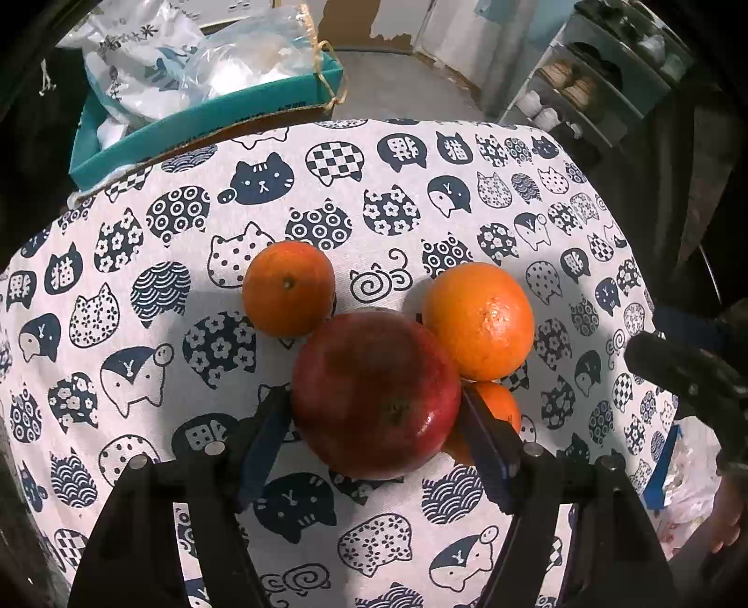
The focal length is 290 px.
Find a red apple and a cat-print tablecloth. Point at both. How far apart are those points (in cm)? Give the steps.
Red apple: at (374, 392), depth ~ 8.7 cm
Cat-print tablecloth: at (139, 327), depth ~ 11.8 cm
Difference across the image ~ 12.8 cm
Depth difference = 11.8 - 8.7 = 3.1 cm
Total distance = sqrt(difference across the image**2 + depth difference**2) = sqrt(12.8**2 + 3.1**2) = 13.2 cm
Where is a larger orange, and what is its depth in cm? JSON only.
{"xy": [479, 321], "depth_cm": 11.6}
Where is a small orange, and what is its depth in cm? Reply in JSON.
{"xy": [502, 404], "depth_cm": 12.3}
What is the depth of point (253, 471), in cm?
7.1
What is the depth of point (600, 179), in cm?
49.0
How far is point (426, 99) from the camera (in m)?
0.926
